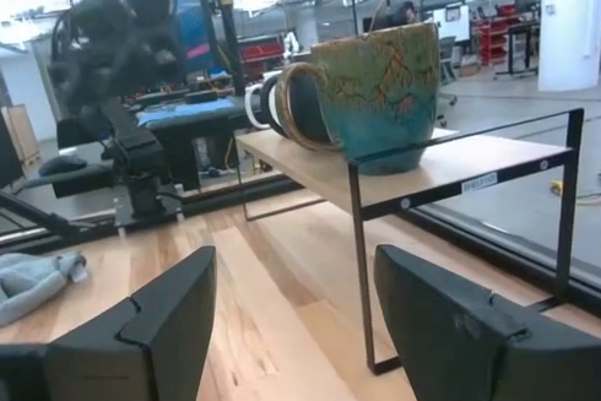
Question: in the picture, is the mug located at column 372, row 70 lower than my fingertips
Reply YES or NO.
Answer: NO

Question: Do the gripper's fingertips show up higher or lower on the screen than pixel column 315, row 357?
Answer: Higher

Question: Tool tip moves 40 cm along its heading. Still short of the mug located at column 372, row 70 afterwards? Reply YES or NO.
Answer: NO

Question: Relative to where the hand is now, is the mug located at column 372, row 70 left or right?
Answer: Right

